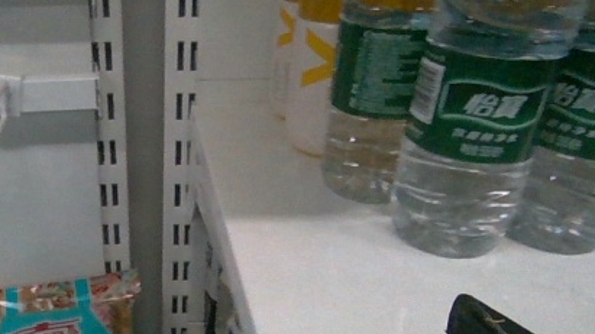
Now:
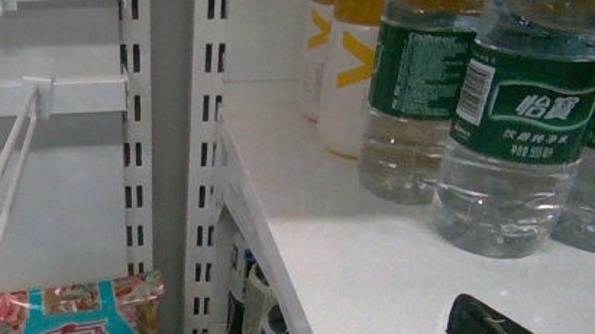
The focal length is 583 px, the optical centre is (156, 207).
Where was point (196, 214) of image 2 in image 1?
[171, 213]
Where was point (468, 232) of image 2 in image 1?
[424, 231]
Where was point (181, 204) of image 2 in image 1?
[158, 202]
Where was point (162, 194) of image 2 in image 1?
[139, 192]
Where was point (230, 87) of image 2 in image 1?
[203, 85]
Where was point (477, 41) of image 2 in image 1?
[428, 39]
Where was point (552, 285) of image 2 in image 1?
[505, 285]
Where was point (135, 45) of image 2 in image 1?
[107, 43]
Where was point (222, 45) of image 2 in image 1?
[194, 43]
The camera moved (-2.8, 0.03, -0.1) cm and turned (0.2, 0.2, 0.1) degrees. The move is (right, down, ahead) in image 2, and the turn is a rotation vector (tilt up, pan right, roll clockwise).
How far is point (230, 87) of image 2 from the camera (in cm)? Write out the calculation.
In image 1: (203, 85)
Lens distortion: small
Corrected for the turn = (203, 85) rotated by (-0.2, -0.2, -0.1) degrees = (201, 87)
Disparity in x = 201 - 230 = -29 px
Pixels from centre = 201 - 156 = 45 px
Depth = (focal length * move right - pixels from centre * move ahead) / disparity = (583 * (-2.8) - 45 * (-0.1)) / (-29) = (-1632.4 - (-4.5)) / (-29) = -1627.9 / (-29) = 56.1 cm
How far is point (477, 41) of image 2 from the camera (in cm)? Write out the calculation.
In image 1: (428, 39)
Lens distortion: small
Corrected for the turn = (428, 39) rotated by (-0.2, -0.2, -0.1) degrees = (425, 41)
Disparity in x = 425 - 477 = -52 px
Pixels from centre = 425 - 156 = 269 px
Depth = (focal length * move right - pixels from centre * move ahead) / disparity = (583 * (-2.8) - 269 * (-0.1)) / (-52) = (-1632.4 - (-26.9)) / (-52) = -1605.5 / (-52) = 30.9 cm
